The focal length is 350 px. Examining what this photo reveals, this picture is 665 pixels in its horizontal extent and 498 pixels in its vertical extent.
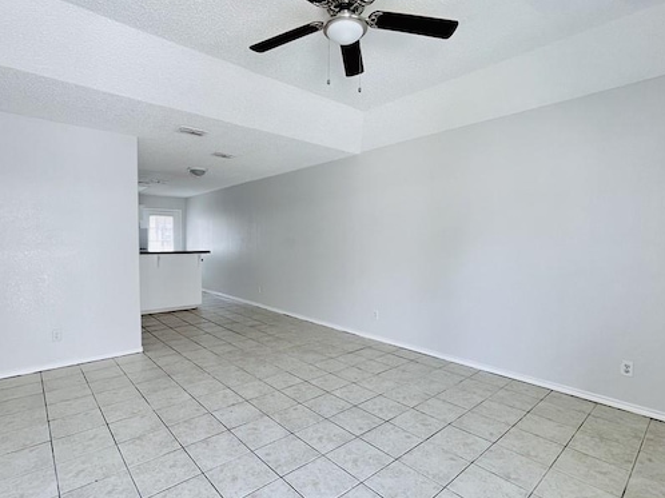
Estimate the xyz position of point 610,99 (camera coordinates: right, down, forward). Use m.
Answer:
(2.13, -1.15, 2.74)

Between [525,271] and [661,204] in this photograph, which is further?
[525,271]

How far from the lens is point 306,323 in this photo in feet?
17.2

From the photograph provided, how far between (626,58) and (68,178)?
4.79 m

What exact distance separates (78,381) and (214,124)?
8.62ft

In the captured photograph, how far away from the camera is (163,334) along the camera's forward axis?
452 centimetres

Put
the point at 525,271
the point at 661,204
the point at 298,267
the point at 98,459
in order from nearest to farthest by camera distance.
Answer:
the point at 98,459, the point at 661,204, the point at 525,271, the point at 298,267

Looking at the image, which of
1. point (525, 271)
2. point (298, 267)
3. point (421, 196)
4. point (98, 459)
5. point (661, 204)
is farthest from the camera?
point (298, 267)

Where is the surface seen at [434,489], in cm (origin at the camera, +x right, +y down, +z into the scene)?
(52, 123, 179)

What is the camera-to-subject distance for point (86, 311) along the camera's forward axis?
342 cm

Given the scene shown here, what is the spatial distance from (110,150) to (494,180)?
388cm

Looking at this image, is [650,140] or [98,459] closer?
[98,459]

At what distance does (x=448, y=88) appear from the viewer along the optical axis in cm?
340

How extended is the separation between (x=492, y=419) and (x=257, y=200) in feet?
16.8

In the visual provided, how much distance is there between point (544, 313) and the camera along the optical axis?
306cm

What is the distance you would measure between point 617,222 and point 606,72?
44.3 inches

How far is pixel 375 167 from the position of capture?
438 cm

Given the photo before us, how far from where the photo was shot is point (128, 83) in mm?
2598

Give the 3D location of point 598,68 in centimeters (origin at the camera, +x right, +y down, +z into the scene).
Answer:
(200, -136, 268)

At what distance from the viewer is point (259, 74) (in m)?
3.15

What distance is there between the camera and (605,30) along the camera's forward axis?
8.21 feet

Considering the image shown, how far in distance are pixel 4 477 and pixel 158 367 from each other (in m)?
1.57

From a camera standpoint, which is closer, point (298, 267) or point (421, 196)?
point (421, 196)
